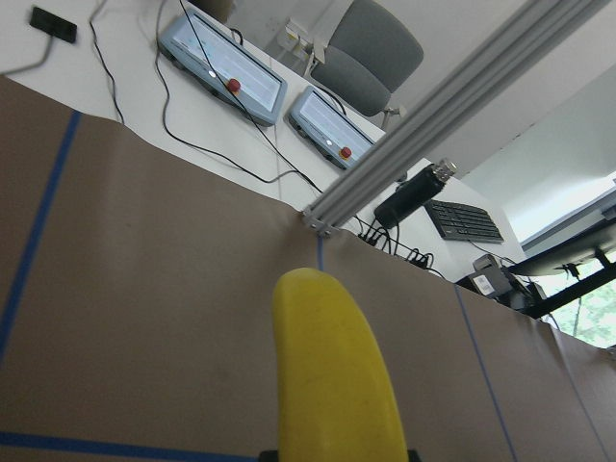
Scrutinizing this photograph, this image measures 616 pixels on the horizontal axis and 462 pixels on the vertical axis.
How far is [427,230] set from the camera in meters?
1.31

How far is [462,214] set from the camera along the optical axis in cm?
152.6

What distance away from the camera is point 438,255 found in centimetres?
126.8

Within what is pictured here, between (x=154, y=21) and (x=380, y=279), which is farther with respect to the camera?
(x=154, y=21)

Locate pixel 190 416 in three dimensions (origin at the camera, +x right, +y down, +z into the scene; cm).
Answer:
(-12.3, 19.1, 46.4)

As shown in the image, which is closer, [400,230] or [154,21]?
[154,21]

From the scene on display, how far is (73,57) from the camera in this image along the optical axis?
793 millimetres

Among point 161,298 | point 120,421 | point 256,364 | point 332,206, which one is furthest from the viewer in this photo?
point 332,206

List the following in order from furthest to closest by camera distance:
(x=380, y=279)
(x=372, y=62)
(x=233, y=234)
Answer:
1. (x=372, y=62)
2. (x=380, y=279)
3. (x=233, y=234)

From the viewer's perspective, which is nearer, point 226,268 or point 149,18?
point 226,268

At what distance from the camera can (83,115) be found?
58.9 cm

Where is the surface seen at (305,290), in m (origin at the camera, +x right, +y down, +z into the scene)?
(-0.001, 0.024, 0.183)

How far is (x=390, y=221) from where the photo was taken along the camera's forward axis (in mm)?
1147

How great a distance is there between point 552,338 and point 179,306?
1.06 metres

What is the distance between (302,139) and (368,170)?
20.04 inches

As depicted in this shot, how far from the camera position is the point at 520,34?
0.52 metres

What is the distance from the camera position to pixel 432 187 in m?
1.07

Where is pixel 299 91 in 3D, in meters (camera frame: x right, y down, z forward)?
(-0.023, -0.401, 1.272)

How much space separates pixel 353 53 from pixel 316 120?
1081mm

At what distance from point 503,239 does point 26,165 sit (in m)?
1.58

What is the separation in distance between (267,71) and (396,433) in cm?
113.4

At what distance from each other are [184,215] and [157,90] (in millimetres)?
405

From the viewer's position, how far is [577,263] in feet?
4.24
